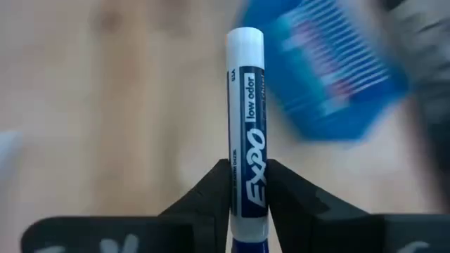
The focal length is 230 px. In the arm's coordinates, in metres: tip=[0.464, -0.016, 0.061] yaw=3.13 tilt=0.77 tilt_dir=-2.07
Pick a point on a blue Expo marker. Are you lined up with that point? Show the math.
Blue Expo marker: at (245, 120)
Going straight down, the gripper lands at: (247, 166)
Offset right in the image ≈ -0.011 m
Offset up in the image ≈ 0.016 m
Image right, in the arm's axes = (cos(yaw), sin(yaw)) = (cos(3.13), sin(3.13)) = (-1.000, 0.012)
Image up, in the arm's axes = (-sin(yaw), cos(yaw)) = (-0.012, -1.000)
Move = offset right × image right + offset up × image up = -0.011 × (-1.000, 0.012) + 0.016 × (-0.012, -1.000) = (0.011, -0.016) m
New position = tip + move = (0.464, -0.016) + (0.011, -0.016) = (0.475, -0.032) m
Distance to move = √(0.011² + (-0.016)²) = 0.019 m
Lined up (within 0.02 m)? 0.019 < 0.02, so yes
